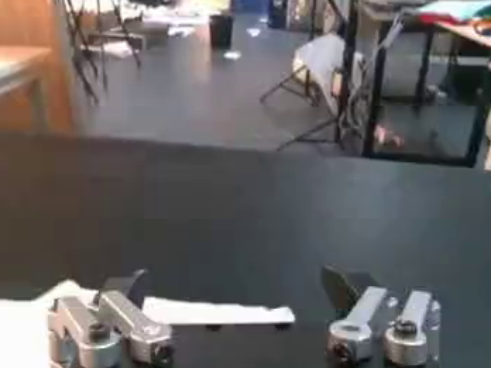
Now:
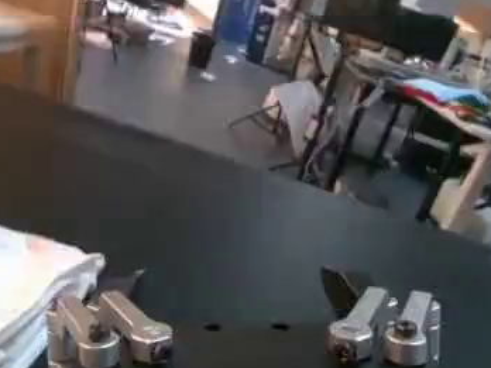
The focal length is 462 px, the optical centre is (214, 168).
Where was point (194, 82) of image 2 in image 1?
[219, 65]
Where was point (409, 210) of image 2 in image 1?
[461, 139]
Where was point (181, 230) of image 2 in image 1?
[143, 231]
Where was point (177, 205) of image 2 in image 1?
[142, 206]
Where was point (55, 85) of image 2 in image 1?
[63, 110]
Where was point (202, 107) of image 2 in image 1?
[232, 88]
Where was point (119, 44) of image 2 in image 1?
[139, 48]
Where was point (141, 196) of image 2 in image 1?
[108, 206]
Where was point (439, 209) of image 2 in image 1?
out of view
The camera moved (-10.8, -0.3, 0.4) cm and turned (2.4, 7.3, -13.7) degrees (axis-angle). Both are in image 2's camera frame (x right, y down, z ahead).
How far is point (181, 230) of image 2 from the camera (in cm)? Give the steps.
In image 1: (143, 231)
Lens distortion: small
Without the rotation = (143, 231) rotated by (-2.4, -7.3, 13.7) degrees = (65, 226)
Shift in x = 65 - 181 = -116 px
Pixels from centre = 65 - 214 = -149 px
Depth = (focal length * move right - pixels from centre * move ahead) / shift = (462 * (-10.8) - (-149) * 0.4) / (-116) = (-4989.6 - (-59.6)) / (-116) = -4930 / (-116) = 42.5 cm
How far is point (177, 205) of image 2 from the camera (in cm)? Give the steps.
In image 1: (142, 206)
Lens distortion: small
Without the rotation = (142, 206) rotated by (-2.4, -7.3, 13.7) degrees = (71, 201)
Shift in x = 71 - 177 = -106 px
Pixels from centre = 71 - 214 = -143 px
Depth = (focal length * move right - pixels from centre * move ahead) / shift = (462 * (-10.8) - (-143) * 0.4) / (-106) = (-4989.6 - (-57.2)) / (-106) = -4932.4 / (-106) = 46.5 cm
